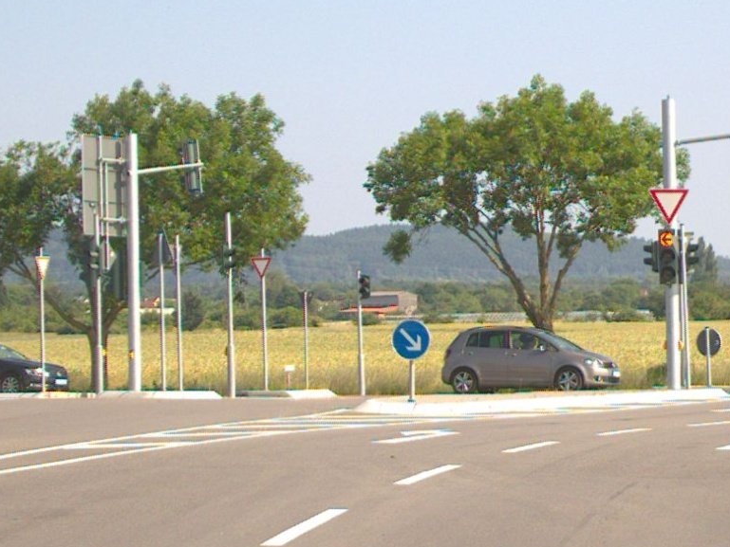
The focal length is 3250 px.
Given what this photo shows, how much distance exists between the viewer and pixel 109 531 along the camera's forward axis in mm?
19724

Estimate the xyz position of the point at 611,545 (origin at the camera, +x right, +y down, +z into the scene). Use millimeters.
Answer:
(1429, 1572, 18818)

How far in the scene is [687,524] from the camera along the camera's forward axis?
2055 centimetres

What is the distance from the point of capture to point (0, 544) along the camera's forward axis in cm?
1865

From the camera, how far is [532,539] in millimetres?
19183

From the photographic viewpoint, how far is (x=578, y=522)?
67.5 ft

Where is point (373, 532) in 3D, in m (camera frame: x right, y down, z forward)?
(0.05, 1.56, 19.75)

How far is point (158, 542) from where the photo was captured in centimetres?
1880

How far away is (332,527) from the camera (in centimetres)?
1985

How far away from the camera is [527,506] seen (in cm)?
2185

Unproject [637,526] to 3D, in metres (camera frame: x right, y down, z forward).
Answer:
(1.69, 1.56, 20.09)

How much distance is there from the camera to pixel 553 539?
19155 mm
